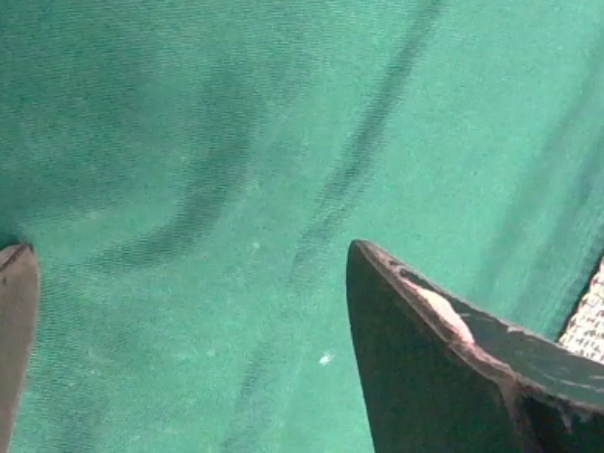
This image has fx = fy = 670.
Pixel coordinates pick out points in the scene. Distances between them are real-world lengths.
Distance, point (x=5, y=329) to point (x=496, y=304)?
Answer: 19.8 cm
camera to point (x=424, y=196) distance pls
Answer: 22.1 cm
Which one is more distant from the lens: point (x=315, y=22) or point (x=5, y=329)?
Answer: point (x=315, y=22)
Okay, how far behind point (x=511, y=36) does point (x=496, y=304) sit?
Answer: 5.3 cm
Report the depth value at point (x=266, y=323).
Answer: 20.0 cm
